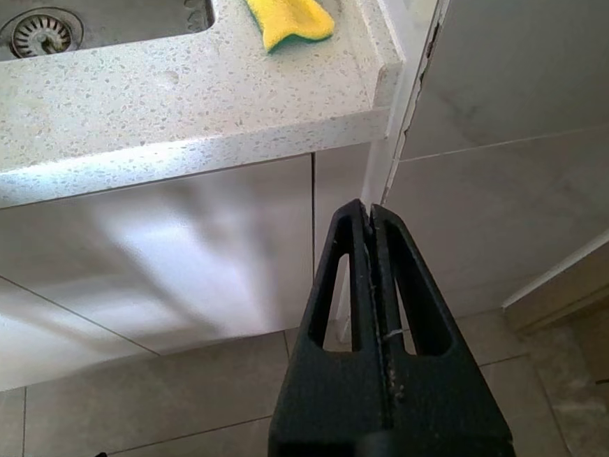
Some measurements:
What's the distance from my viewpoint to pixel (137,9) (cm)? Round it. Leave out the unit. 65
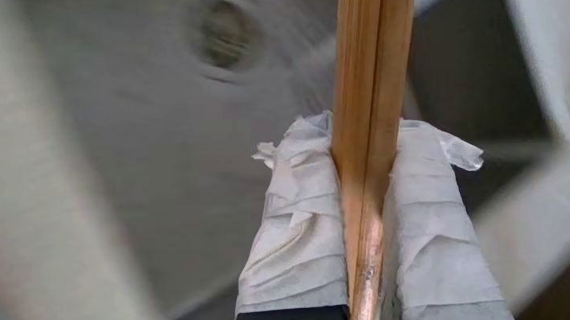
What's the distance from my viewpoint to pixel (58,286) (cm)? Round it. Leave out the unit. 32
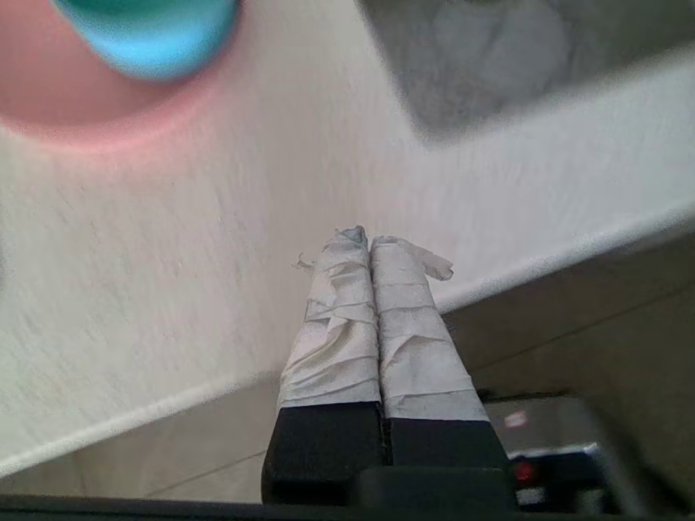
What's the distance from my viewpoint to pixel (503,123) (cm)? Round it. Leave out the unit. 32
